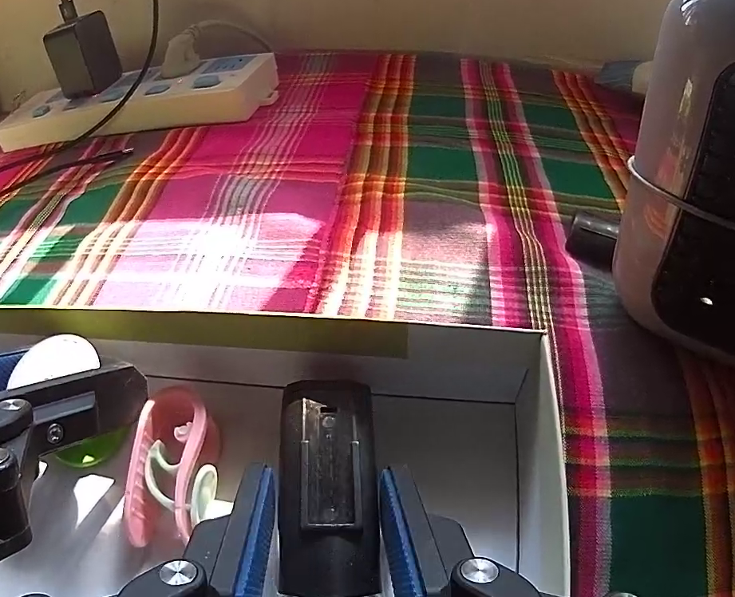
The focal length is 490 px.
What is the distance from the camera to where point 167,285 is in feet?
0.640

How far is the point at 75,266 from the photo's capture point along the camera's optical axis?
0.686ft

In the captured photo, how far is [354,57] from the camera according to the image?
378 mm

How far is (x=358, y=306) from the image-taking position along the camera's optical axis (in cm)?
18.3

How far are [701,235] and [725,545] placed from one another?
0.097m

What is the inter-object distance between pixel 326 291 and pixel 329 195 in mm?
66

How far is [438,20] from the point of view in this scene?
0.362 m

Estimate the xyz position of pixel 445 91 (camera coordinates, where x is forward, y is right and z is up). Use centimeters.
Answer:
(32.7, 5.8, 14.8)

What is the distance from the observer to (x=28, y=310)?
14.3 centimetres

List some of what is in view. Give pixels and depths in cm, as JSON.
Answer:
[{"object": "pink clip", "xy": [165, 467], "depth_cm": 12.2}]

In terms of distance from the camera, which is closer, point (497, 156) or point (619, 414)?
point (619, 414)

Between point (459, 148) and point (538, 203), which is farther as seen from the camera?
point (459, 148)

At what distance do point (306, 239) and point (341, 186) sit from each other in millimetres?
45

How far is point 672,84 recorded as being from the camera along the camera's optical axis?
4.51 inches

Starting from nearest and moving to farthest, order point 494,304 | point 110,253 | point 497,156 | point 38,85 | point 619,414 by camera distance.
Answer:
point 619,414 < point 494,304 < point 110,253 < point 497,156 < point 38,85

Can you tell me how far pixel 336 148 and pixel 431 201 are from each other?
0.257 ft

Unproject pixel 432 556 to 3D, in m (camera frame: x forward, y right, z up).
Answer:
(0.077, 0.012, -0.045)

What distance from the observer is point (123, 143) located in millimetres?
304
